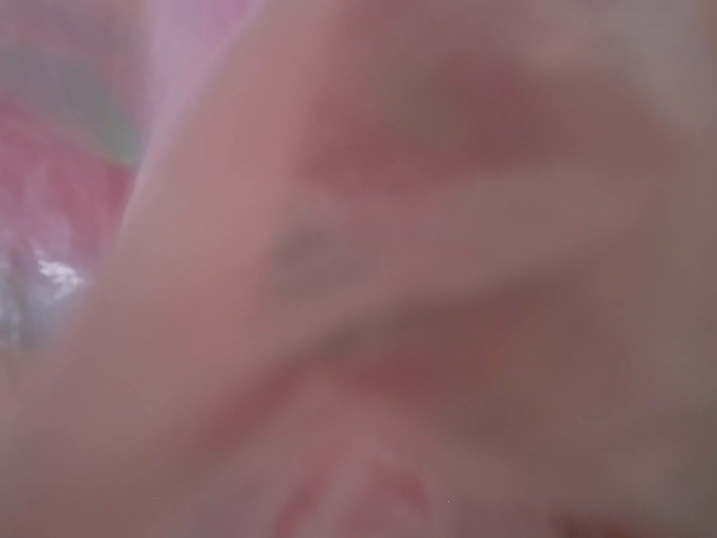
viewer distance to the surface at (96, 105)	84 mm.
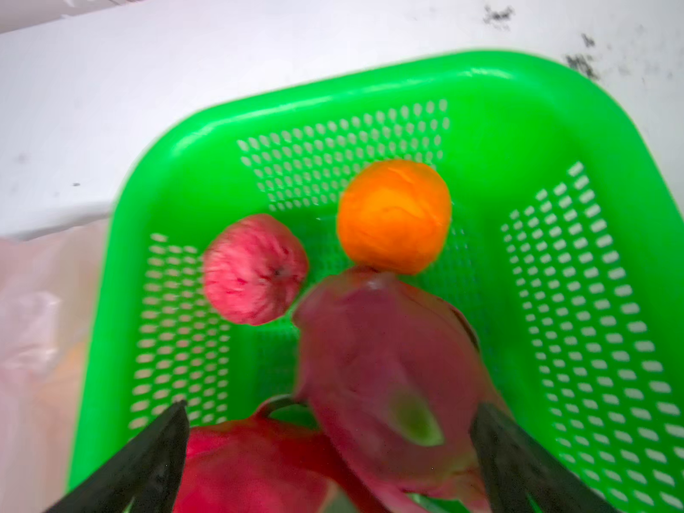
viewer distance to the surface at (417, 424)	115 mm.
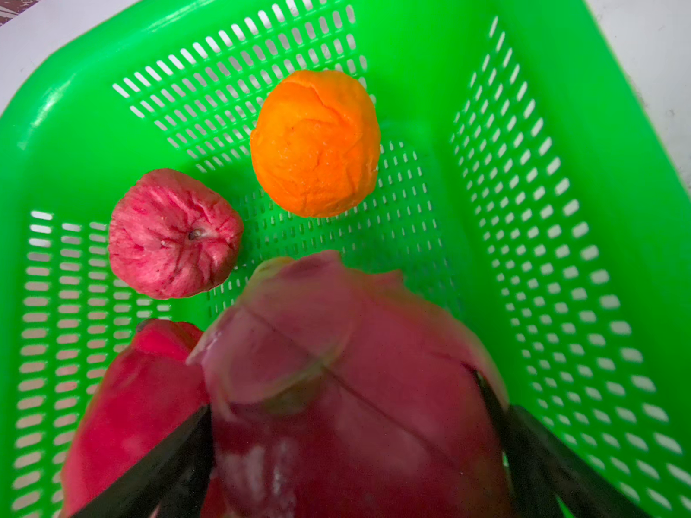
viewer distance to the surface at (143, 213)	154 mm.
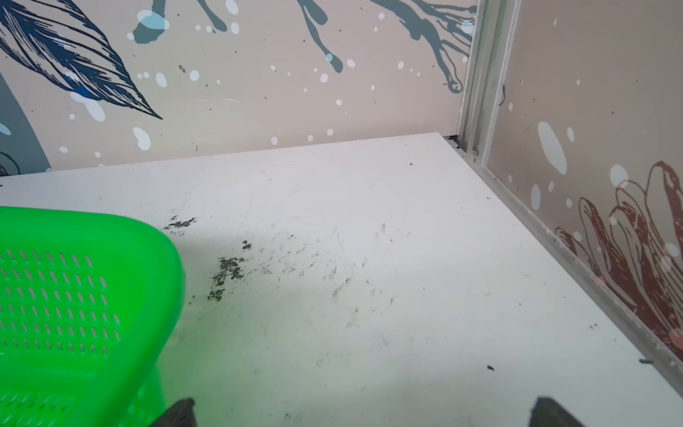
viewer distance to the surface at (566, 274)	272 mm.
